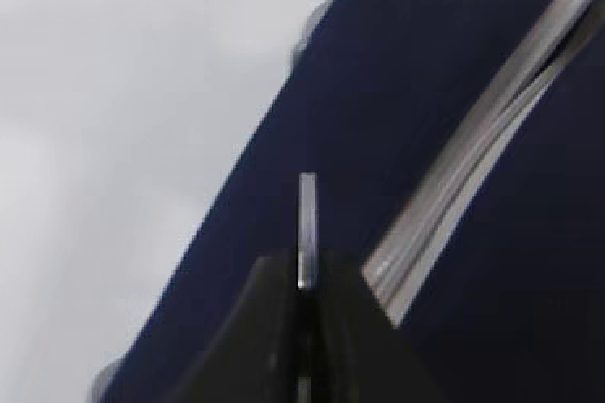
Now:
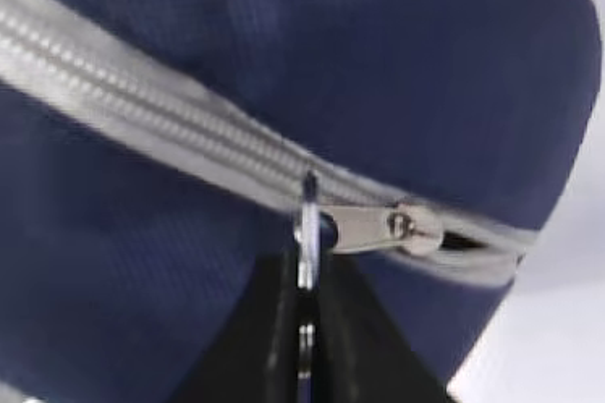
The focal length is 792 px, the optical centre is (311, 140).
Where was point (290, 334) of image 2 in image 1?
on the gripper
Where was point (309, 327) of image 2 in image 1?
on the gripper
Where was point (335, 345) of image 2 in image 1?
on the gripper
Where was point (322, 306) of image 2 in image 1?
on the gripper
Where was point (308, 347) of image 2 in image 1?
on the gripper
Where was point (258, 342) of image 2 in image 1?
on the gripper
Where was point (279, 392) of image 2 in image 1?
on the gripper
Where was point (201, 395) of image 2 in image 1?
on the gripper
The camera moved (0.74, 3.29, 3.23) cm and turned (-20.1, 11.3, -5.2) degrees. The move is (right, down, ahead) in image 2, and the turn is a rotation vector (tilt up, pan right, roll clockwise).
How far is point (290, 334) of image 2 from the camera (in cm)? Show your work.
Match in image 1: it moves with the camera, so can't triangulate
Estimated depth: about 9.5 cm
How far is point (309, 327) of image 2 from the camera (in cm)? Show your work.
Match in image 1: it moves with the camera, so can't triangulate
Estimated depth: about 10.8 cm
